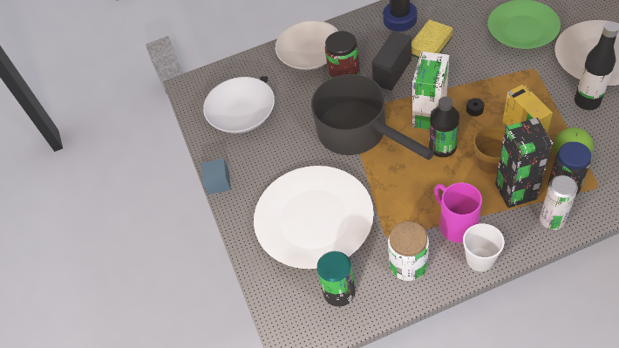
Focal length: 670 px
camera range gap point column 571, row 266 over the sponge seen at column 431, row 38 (meters)	0.50
camera range gap point column 166, row 120 over the plate seen at column 588, row 36 (meters)	1.12
camera range gap point column 221, row 247 over the gear seen at column 474, row 107 (meters)	0.85
point column 260, row 53 or point column 343, row 170 nearer camera	point column 343, row 170
